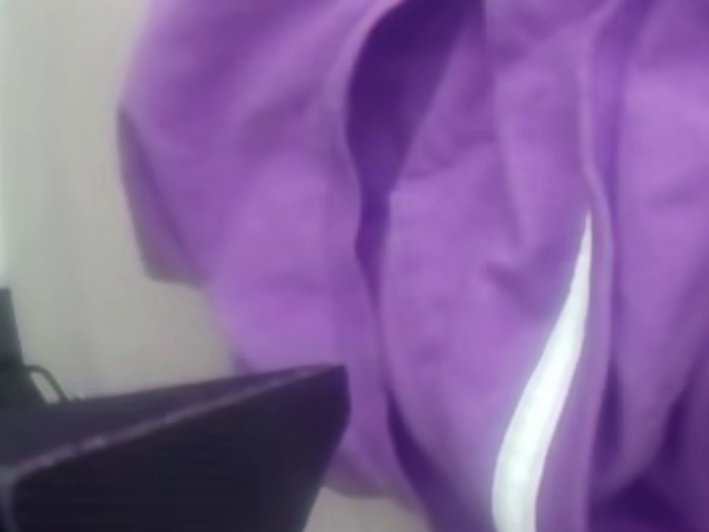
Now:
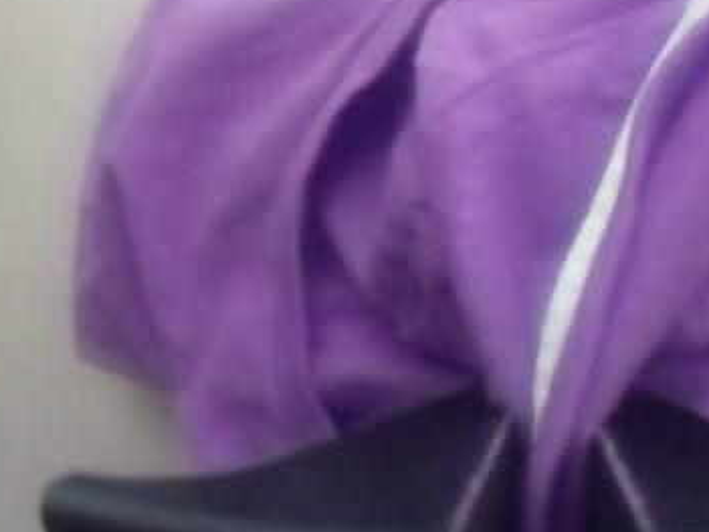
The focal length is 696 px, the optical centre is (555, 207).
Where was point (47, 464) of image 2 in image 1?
hidden
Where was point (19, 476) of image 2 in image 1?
hidden
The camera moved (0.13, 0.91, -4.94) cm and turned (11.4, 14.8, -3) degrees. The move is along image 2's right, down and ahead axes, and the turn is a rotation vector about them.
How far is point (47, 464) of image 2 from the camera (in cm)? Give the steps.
Same point in image 1: hidden, so can't triangulate
Depth ≈ 30.3 cm
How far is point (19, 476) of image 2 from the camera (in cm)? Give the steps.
Same point in image 1: hidden, so can't triangulate
Depth ≈ 31.6 cm
